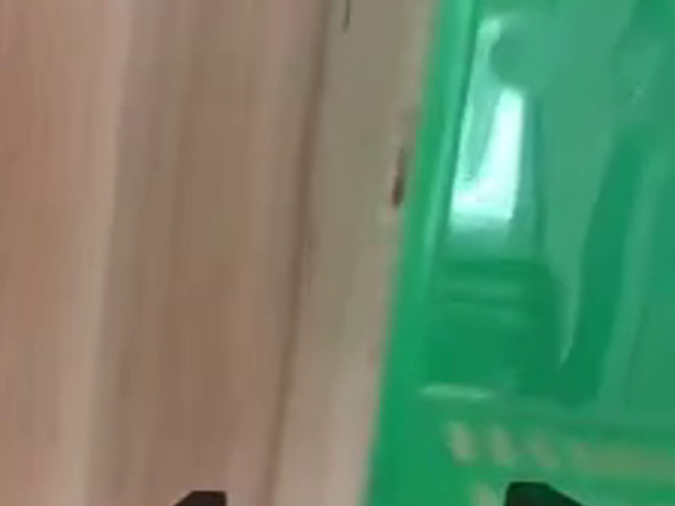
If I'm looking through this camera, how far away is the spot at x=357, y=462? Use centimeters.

18.8 centimeters

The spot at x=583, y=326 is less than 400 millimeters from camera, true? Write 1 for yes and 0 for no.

1

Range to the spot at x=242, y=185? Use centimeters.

18.4 centimeters

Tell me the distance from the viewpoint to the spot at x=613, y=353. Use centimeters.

19.3 centimeters

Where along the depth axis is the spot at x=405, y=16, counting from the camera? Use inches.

7.4 inches

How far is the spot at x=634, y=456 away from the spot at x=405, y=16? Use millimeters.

94 millimeters

